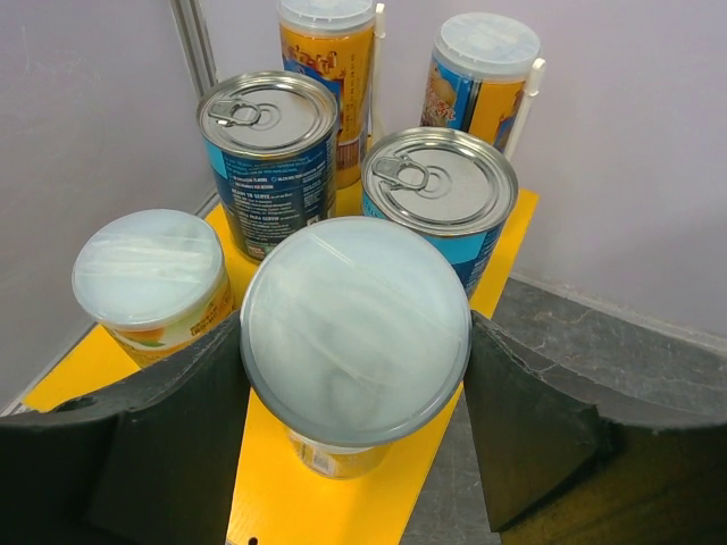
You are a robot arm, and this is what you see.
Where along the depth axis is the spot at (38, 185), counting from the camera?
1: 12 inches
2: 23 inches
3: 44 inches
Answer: 2
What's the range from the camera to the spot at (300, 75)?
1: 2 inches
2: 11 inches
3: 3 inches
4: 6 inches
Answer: 2
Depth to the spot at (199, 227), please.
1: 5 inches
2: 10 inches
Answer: 2
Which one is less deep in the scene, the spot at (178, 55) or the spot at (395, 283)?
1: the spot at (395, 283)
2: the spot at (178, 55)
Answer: 1
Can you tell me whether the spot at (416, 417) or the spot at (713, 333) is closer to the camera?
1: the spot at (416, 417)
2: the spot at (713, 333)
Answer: 1
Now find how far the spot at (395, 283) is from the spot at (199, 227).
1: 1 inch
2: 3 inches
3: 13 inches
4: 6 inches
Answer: 4
